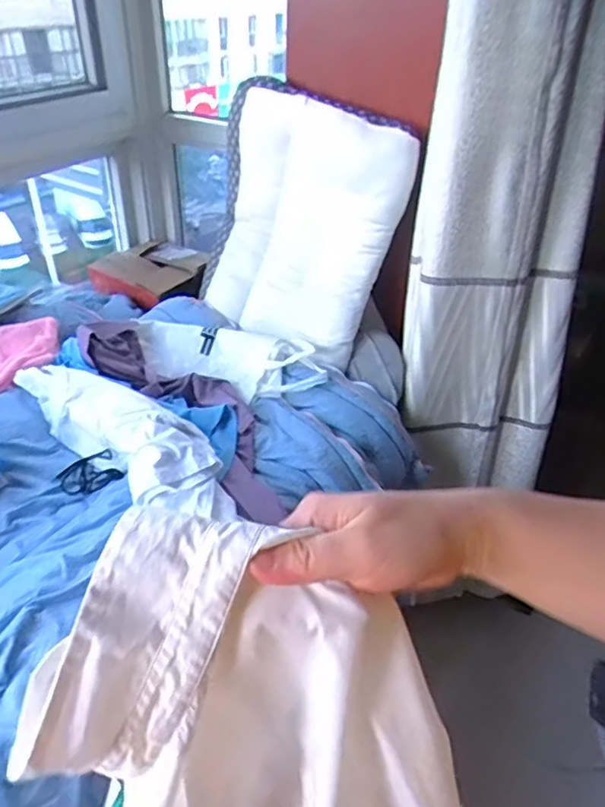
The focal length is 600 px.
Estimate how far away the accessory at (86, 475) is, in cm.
105.5
